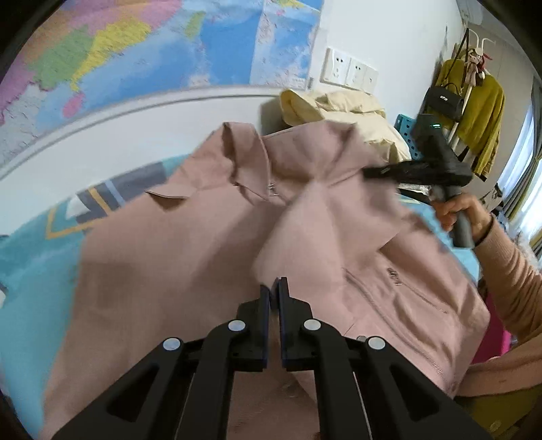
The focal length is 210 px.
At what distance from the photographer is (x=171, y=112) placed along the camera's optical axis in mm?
251

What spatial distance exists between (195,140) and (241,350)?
0.34 m

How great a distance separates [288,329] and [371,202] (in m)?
0.20

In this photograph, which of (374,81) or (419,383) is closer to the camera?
(419,383)

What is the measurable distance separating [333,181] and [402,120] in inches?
31.20

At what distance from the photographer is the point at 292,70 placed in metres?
0.30

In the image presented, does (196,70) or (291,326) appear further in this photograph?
(196,70)

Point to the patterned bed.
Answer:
[34, 257]

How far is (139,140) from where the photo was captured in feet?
0.81

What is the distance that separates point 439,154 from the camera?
17.6cm

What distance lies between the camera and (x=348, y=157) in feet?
0.75

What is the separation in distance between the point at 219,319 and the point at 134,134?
278mm

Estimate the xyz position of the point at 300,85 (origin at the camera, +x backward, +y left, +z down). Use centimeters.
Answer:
(-33.7, -6.4, -29.6)

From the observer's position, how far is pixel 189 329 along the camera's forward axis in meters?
0.13

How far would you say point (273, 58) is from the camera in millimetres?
257

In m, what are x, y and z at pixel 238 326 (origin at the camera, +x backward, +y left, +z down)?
(-0.072, 0.011, 0.034)

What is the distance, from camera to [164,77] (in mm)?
198

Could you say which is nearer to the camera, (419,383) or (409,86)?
(419,383)

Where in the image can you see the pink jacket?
(210,250)
